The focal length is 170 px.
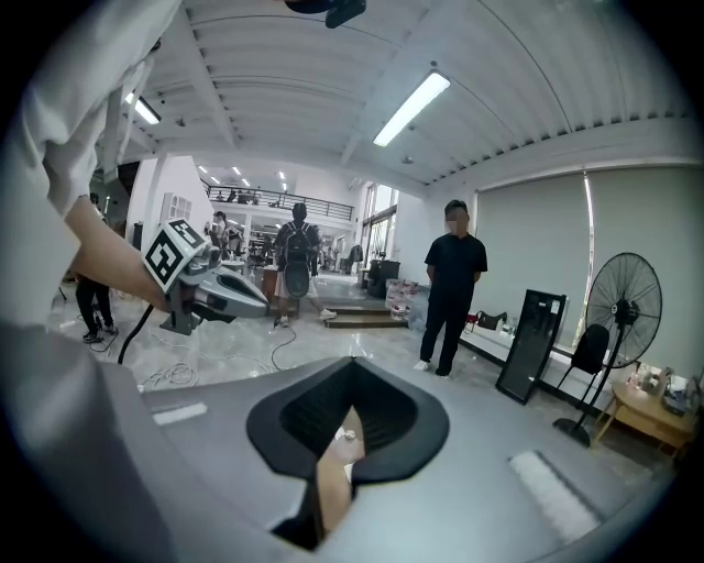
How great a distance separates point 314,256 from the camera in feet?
6.959

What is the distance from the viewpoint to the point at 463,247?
1206mm

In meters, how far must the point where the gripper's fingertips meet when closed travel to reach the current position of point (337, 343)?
2.025

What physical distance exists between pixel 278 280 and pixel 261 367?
1.142 m

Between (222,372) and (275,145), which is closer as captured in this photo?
(222,372)

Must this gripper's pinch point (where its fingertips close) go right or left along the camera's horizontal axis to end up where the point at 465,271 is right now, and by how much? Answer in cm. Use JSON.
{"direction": "right", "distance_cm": 92.5}

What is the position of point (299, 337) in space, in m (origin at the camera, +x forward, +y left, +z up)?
(1.978, 0.677, -0.743)

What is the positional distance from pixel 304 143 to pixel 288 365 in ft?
10.374

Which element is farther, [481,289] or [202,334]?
[481,289]

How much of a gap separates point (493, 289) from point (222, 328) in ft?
12.185

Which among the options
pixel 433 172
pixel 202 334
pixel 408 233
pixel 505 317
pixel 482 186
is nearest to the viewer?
pixel 202 334

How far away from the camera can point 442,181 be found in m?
2.681

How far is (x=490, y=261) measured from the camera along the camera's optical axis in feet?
6.817

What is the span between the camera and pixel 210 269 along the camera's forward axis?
0.212 m

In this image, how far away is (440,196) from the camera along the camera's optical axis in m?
2.807

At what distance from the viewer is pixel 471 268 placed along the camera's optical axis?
1.203 metres

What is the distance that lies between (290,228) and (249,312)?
196.0cm

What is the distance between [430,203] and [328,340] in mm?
3173

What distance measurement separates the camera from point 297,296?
211.2 cm

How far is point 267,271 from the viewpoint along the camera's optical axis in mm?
2296

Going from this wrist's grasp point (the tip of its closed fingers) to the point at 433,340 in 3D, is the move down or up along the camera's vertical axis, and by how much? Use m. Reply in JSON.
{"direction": "down", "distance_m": 0.573}

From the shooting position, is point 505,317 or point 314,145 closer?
point 505,317

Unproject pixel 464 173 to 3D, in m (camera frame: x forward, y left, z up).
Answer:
(2.211, -1.862, 1.761)

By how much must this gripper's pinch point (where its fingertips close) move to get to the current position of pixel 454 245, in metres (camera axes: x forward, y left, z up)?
(1.137, -0.846, 0.321)

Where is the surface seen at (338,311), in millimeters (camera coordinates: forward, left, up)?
(2733, 255, -562)

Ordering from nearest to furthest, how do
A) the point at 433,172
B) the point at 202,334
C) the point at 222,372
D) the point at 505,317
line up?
the point at 222,372 → the point at 202,334 → the point at 505,317 → the point at 433,172

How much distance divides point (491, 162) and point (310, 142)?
110.24 inches
